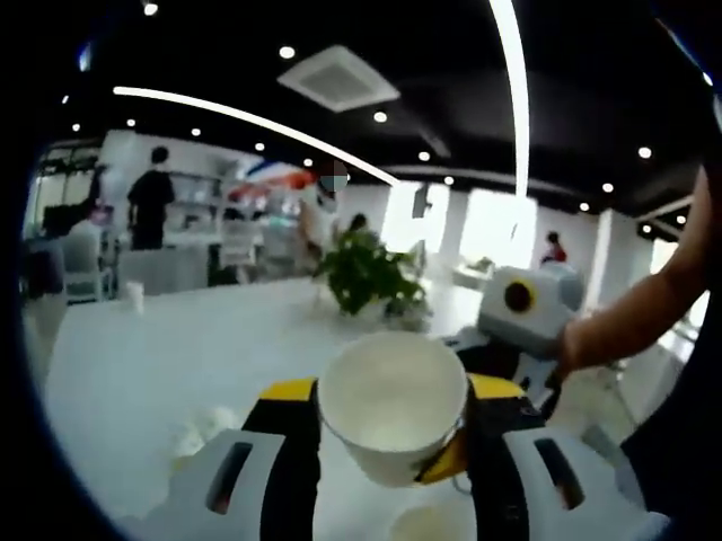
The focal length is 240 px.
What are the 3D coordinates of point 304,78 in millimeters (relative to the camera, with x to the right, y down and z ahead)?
(-756, -1882, 1599)

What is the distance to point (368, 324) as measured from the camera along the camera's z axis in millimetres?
850

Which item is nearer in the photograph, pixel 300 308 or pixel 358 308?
pixel 358 308

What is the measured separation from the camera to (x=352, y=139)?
411.2 centimetres

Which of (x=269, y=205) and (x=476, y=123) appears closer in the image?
(x=476, y=123)

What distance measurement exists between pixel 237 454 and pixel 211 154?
5.456 metres

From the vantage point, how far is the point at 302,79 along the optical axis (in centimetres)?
161.5

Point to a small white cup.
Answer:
(134, 294)

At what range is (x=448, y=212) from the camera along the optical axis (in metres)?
5.289

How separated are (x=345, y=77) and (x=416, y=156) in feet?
10.302

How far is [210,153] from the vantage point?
3415mm

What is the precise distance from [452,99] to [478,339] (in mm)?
3110

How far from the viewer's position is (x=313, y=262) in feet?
4.999

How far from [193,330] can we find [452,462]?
726mm

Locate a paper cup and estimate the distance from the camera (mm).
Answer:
(394, 413), 88 mm

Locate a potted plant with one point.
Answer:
(366, 277)

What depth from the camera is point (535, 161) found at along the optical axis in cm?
311.3

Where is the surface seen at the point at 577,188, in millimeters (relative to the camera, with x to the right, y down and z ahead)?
(3509, -1603, 3093)

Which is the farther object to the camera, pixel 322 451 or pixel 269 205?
pixel 269 205

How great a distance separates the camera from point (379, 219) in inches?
233.80
